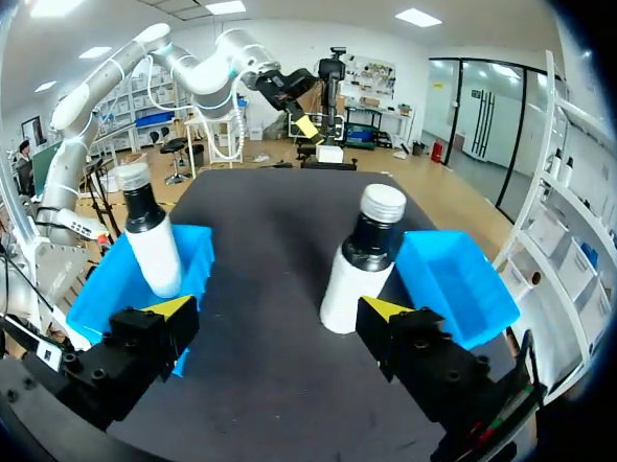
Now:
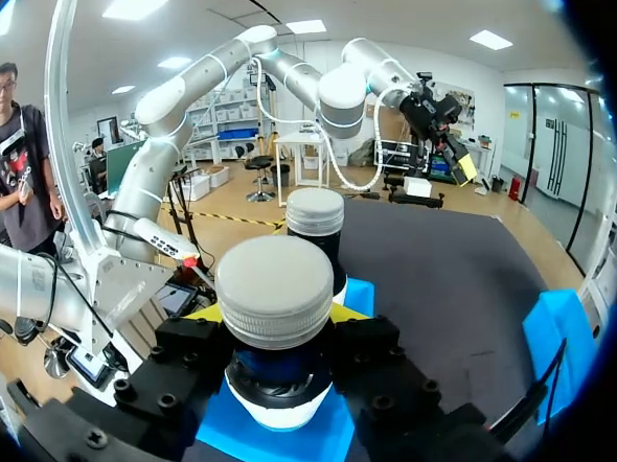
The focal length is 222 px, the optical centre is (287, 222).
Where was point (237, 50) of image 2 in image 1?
[133, 51]
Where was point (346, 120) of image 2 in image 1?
[215, 103]
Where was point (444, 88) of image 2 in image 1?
[365, 61]
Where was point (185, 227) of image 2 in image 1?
[107, 217]
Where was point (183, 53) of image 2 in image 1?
[104, 43]
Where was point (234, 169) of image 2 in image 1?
[152, 155]
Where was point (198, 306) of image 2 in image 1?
hidden
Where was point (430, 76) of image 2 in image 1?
[344, 51]
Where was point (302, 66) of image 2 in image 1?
[186, 58]
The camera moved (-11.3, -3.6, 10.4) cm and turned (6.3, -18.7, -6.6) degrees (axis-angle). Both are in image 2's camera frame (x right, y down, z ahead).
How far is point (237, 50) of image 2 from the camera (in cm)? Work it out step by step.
In image 1: (133, 51)
Lens distortion: too large to triangulate
Estimated depth ≈ 46.8 cm
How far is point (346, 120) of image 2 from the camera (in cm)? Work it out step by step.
In image 1: (215, 103)
Lens distortion: too large to triangulate
Estimated depth ≈ 42.7 cm
